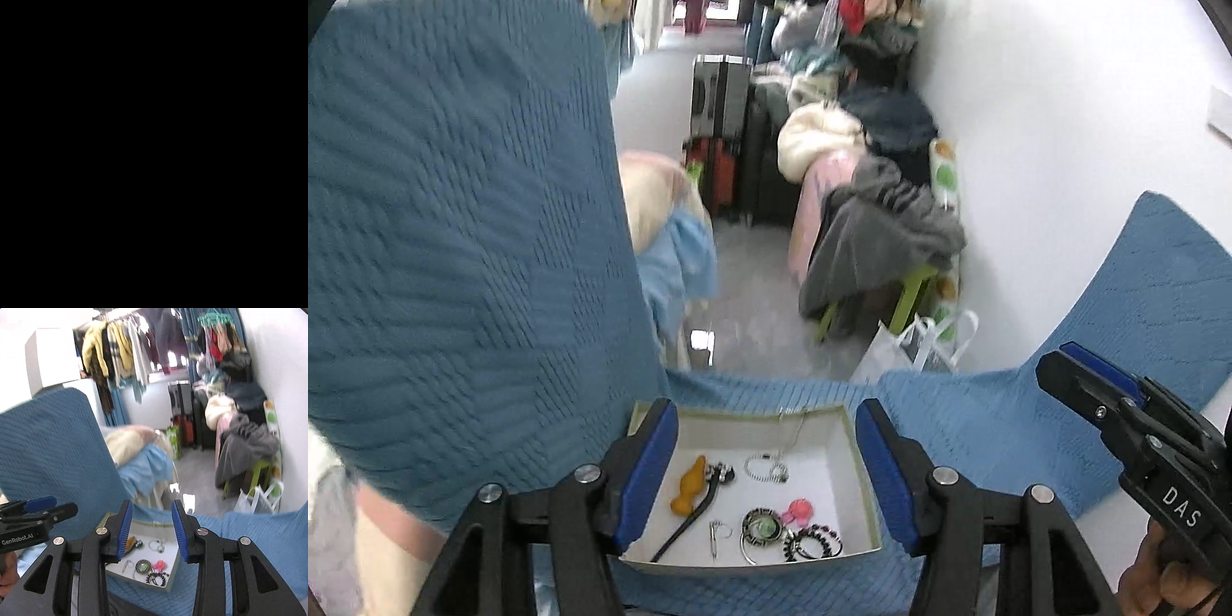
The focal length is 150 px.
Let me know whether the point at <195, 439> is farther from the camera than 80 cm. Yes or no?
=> Yes.
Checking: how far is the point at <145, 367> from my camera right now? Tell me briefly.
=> The point at <145, 367> has a depth from the camera of 112.6 cm.
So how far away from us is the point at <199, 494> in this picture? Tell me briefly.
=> Seen from the camera, the point at <199, 494> lies at a depth of 112.4 cm.
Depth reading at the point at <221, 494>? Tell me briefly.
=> From the viewpoint of this photo, the point at <221, 494> is 106.4 cm away.
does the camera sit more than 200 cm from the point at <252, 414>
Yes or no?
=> No.
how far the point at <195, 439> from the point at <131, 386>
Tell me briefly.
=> As the crow flies, the point at <195, 439> to the point at <131, 386> is 139.0 cm.
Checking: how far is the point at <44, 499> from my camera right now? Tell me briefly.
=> The point at <44, 499> lies at roughly 17.2 cm from the camera.
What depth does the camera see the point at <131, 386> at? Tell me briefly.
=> The camera sees the point at <131, 386> at a depth of 219.0 cm.
